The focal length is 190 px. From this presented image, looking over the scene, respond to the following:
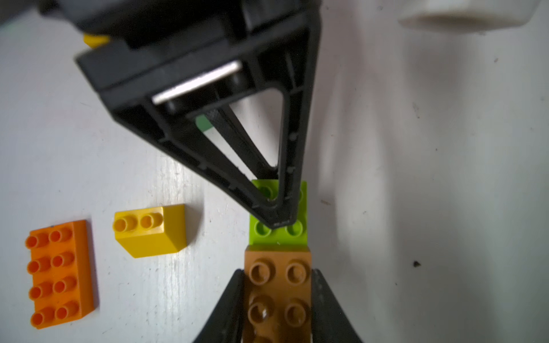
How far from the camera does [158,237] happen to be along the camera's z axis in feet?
0.400

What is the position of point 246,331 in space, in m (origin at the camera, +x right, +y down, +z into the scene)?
(-0.012, 0.065, 0.082)

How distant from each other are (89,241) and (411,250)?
0.245 metres

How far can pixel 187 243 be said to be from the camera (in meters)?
0.145

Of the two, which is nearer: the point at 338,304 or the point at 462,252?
the point at 338,304

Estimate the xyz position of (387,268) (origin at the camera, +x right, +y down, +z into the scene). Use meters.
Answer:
(0.084, 0.069, 0.144)

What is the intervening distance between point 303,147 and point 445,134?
5.96 inches

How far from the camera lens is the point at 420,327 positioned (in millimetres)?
141

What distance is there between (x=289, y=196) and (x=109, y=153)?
15.4cm

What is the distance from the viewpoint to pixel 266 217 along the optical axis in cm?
9.1

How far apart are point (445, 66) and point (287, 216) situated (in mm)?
182

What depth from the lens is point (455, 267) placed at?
14.5 cm

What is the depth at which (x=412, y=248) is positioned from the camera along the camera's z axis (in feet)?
0.479

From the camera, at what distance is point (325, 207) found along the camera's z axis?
14.9cm

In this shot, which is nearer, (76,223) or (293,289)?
(293,289)

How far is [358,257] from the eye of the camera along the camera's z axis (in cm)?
14.5

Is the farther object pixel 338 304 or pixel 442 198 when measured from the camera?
pixel 442 198

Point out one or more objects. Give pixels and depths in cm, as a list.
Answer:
- brown plate (278,309): 8.3 cm
